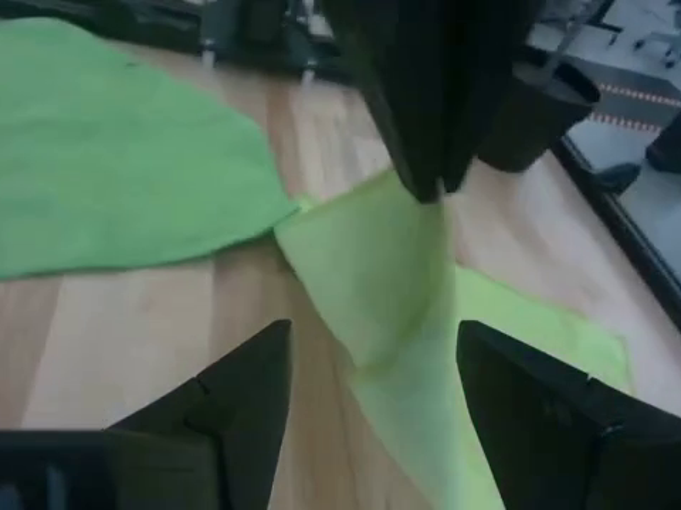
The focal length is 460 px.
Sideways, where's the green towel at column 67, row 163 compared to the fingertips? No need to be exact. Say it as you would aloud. left by twenty-one centimetres
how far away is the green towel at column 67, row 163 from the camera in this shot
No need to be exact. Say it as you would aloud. thirty-four centimetres
